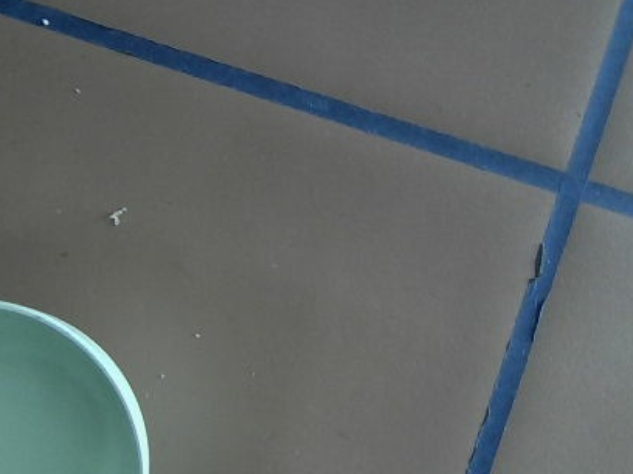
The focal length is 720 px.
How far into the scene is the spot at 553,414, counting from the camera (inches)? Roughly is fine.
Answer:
13 inches
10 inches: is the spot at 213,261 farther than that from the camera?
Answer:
Yes
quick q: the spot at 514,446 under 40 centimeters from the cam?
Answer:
Yes
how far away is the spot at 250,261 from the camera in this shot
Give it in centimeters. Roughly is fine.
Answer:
33 centimeters
